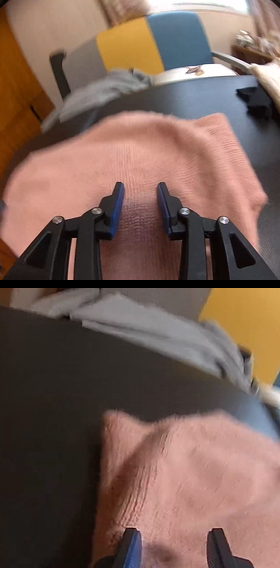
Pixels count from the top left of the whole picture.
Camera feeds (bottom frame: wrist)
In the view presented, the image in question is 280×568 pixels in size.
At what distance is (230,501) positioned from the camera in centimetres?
18.1

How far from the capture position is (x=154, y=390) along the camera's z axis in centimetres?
35.2

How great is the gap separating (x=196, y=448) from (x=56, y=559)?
0.131 m

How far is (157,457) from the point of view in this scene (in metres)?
0.181

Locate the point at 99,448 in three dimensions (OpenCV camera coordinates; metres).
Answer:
(-0.034, 0.017, 0.232)

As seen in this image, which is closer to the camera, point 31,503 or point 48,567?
point 48,567

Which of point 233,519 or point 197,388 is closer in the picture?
point 233,519

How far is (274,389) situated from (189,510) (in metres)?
0.932

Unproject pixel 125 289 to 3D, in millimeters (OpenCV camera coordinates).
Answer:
(-65, -512, 912)

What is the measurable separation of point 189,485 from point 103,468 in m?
0.061

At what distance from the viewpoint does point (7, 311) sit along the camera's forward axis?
1.481 ft

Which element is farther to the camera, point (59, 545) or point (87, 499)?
point (87, 499)

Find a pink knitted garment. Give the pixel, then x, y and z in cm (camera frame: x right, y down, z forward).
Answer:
(245,504), at (7.7, 5.5, 18.4)

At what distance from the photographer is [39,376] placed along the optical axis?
0.294 m

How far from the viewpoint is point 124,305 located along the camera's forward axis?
0.793m

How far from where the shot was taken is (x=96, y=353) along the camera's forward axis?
1.285 feet

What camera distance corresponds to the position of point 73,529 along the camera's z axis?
0.161 metres

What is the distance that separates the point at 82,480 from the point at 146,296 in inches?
34.99
